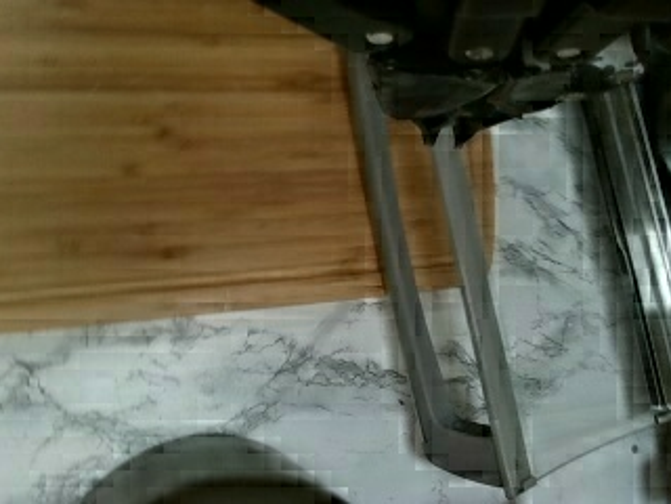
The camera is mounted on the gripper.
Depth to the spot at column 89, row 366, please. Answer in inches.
15in
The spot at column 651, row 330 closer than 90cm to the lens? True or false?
true
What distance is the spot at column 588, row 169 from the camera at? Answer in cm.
49cm
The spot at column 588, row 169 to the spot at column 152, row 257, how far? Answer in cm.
33cm
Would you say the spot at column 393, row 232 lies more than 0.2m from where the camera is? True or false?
true
